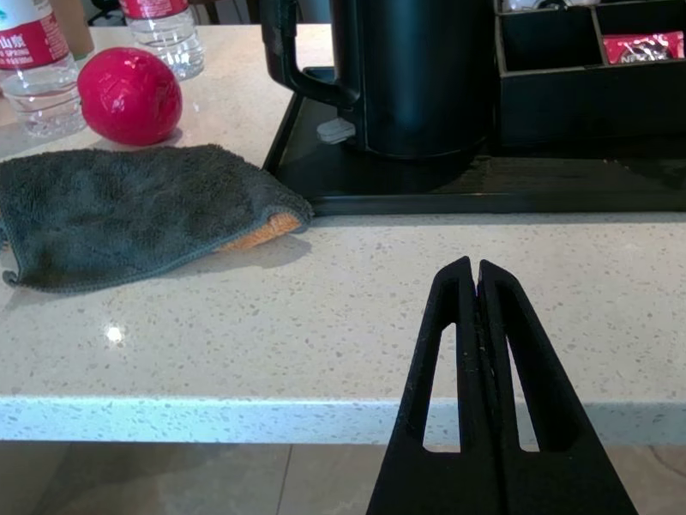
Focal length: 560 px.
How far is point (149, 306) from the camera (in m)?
0.353
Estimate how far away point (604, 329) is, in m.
0.329
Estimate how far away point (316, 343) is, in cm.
32.7
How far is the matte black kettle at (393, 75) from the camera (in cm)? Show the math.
Physical span ≈ 17.6 cm
Edge pixels: (271, 75), (494, 75)
Span in pixels = 494 - 271 = 223 px
Depth = focal length · physical span / span in pixels = 560 · 17.6 / 223 = 44.2 cm
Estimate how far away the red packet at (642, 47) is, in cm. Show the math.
Physical span ≈ 6.3 cm
Edge pixels: (607, 50), (684, 45)
Span in pixels = √((684 - 607)² + (50 - 45)²) = 77 px
Depth = focal length · physical span / span in pixels = 560 · 6.3 / 77 = 45.8 cm
